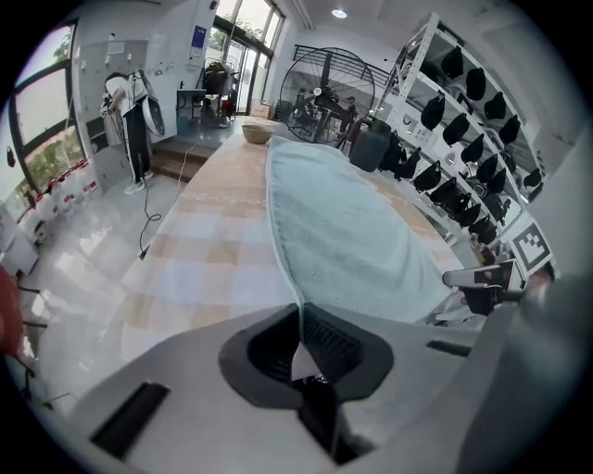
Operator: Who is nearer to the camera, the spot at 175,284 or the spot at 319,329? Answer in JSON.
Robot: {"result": "spot at 319,329"}
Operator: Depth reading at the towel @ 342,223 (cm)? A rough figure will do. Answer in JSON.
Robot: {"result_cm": 22}
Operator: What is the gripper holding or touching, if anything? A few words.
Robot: edge of a light blue towel
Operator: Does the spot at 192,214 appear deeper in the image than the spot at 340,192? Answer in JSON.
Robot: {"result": false}
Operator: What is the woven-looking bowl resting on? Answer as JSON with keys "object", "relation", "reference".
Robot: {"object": "bowl", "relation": "on", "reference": "table with checkered cloth"}
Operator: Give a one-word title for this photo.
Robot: Workshop
